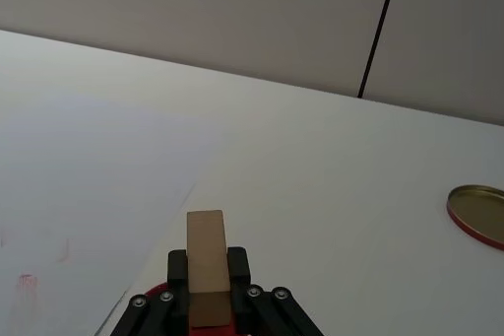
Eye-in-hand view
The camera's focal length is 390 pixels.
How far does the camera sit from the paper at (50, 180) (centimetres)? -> 31.3 centimetres or so.
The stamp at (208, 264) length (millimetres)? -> Best guess, 52 millimetres.
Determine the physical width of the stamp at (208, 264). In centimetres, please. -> 1.8 centimetres wide.
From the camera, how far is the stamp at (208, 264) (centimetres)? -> 16.9 centimetres.
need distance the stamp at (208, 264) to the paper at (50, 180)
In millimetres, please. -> That's roughly 192 millimetres.
